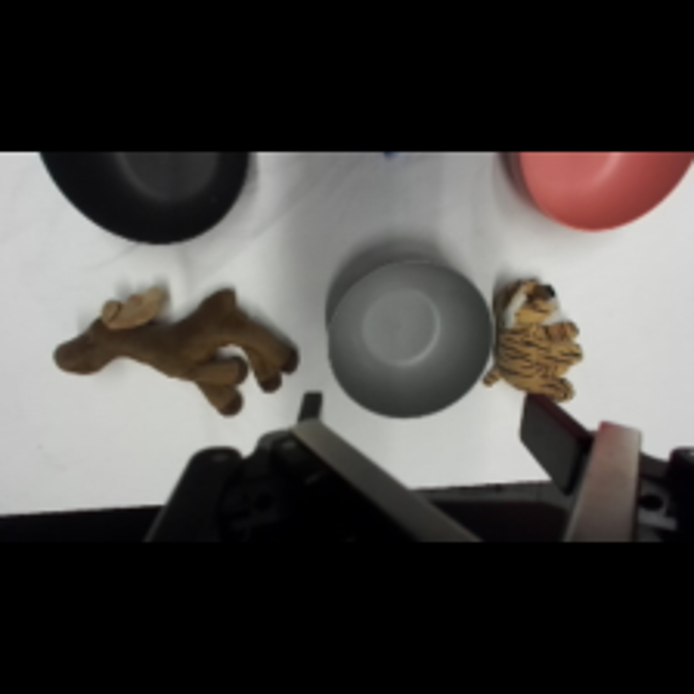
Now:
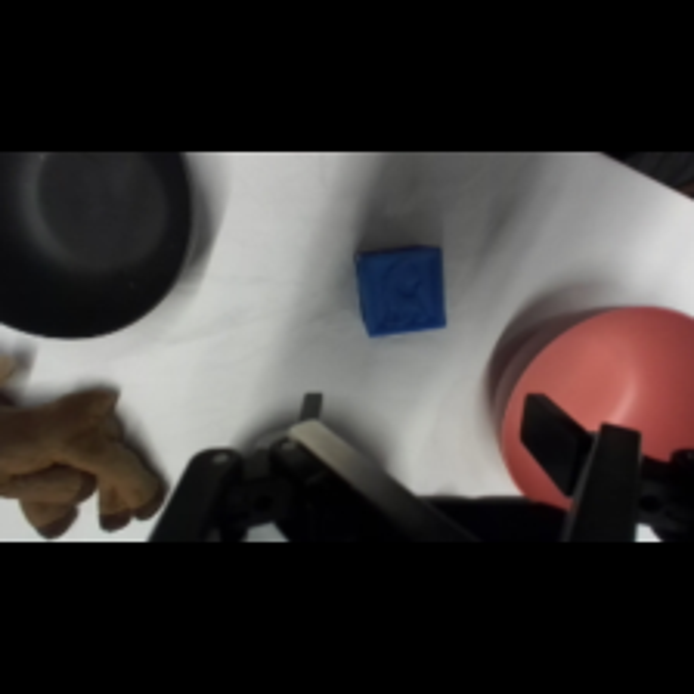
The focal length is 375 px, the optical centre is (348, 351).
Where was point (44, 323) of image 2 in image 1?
[176, 236]
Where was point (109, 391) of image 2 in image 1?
[229, 290]
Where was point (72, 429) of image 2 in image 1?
[219, 316]
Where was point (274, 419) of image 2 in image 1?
[350, 265]
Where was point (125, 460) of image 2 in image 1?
[261, 329]
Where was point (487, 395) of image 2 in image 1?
[504, 175]
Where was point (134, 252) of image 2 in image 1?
[205, 175]
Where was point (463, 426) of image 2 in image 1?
[494, 210]
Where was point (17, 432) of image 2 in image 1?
[186, 330]
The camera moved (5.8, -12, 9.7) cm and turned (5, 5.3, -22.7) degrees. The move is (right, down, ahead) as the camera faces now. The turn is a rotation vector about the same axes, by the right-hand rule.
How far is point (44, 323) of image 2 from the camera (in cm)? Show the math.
Same point in image 1: (176, 236)
Lens distortion: small
Corrected for the turn = (176, 236) rotated by (-5, -5.3, 22.7) degrees = (192, 202)
Disparity in x = 192 - 44 = 148 px
Pixels from centre = 192 - 348 = -156 px
Depth = (focal length × move right - pixels from centre × move ahead) / disparity = (375 × 5.8 - (-156) × 9.7) / 148 = (2175 - (-1513.2)) / 148 = 3688.2 / 148 = 24.9 cm
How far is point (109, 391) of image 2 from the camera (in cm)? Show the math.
Same point in image 1: (229, 290)
Lens distortion: small
Corrected for the turn = (229, 290) rotated by (-5, -5.3, 22.7) degrees = (220, 273)
Disparity in y = 273 - 391 = -118 px
Pixels from centre = 273 - 351 = -78 px
Depth = (focal length × move down - pixels from centre × move ahead) / disparity = (375 × (-12) - (-78) × 9.7) / (-118) = (-4500 - (-756.6)) / (-118) = -3743.4 / (-118) = 31.7 cm
